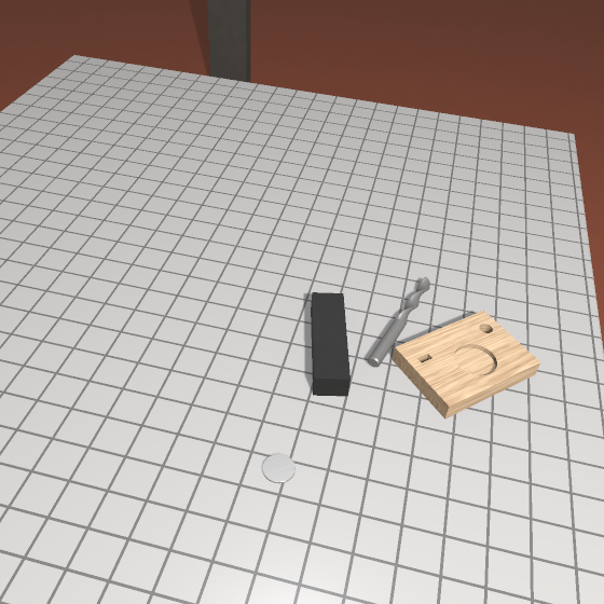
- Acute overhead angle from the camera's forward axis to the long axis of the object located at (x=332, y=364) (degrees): 3
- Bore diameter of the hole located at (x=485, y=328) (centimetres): 1.2
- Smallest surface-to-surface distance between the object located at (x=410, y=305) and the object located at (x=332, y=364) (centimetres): 1.9
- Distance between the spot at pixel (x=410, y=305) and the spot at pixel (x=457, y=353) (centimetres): 7.2
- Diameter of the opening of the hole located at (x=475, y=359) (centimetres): 3.7
